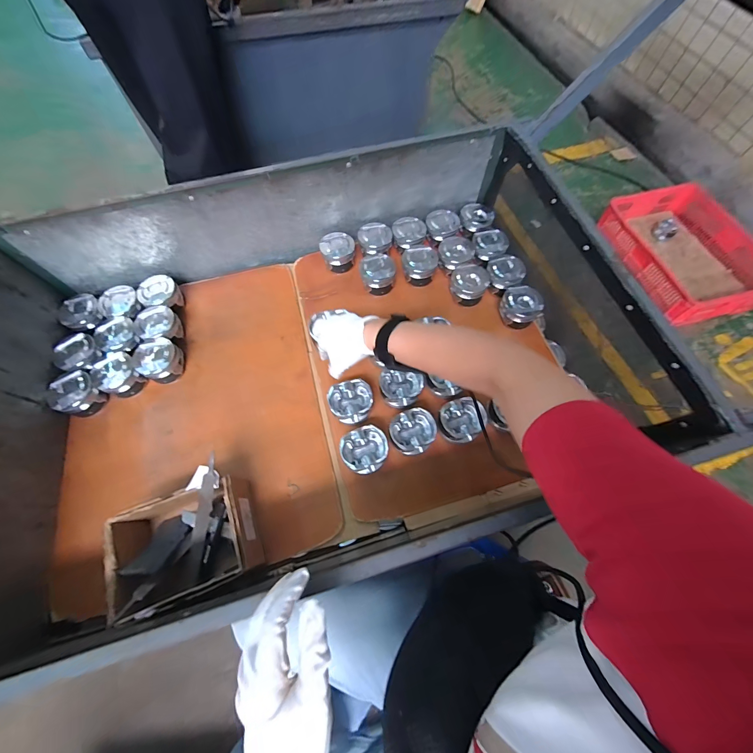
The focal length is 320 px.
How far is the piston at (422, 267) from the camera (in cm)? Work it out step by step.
Edges: (419, 244), (419, 286)
Physical size ~ 10.0 cm
Size in the image = 286 - 244 = 42 px
Depth = focal length * physical size / size in the image = 320 * 10.0 / 42 = 76.2 cm
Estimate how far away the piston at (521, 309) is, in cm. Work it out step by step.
Edges: (498, 306), (544, 307)
Physical size ~ 10.3 cm
Size in the image = sqrt((544 - 498)**2 + (307 - 306)**2) = 46 px
Depth = focal length * physical size / size in the image = 320 * 10.3 / 46 = 71.7 cm
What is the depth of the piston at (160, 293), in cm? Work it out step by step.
Edges: (136, 292), (182, 293)
Physical size ~ 10.7 cm
Size in the image = sqrt((182 - 136)**2 + (293 - 292)**2) = 46 px
Depth = focal length * physical size / size in the image = 320 * 10.7 / 46 = 74.4 cm
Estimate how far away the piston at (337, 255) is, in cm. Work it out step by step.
Edges: (337, 232), (337, 273)
Physical size ~ 10.3 cm
Size in the image = 273 - 232 = 41 px
Depth = focal length * physical size / size in the image = 320 * 10.3 / 41 = 80.4 cm
